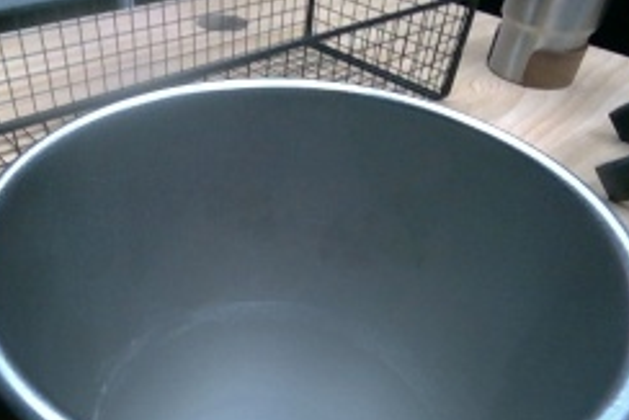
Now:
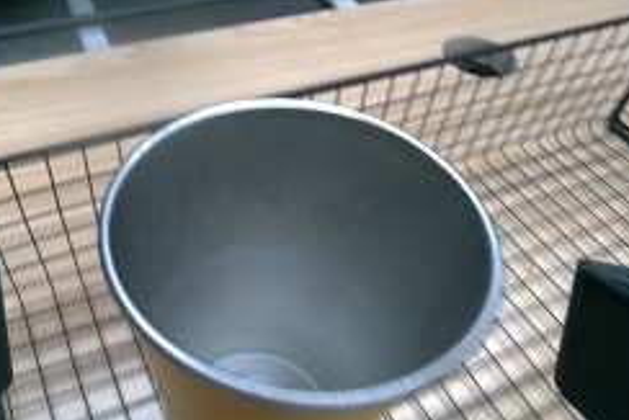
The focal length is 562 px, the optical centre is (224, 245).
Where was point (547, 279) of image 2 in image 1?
hidden
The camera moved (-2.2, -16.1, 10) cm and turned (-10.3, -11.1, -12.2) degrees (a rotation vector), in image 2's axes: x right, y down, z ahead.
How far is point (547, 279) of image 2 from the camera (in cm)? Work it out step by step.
In image 1: hidden, so can't triangulate
Estimated depth: about 25.5 cm
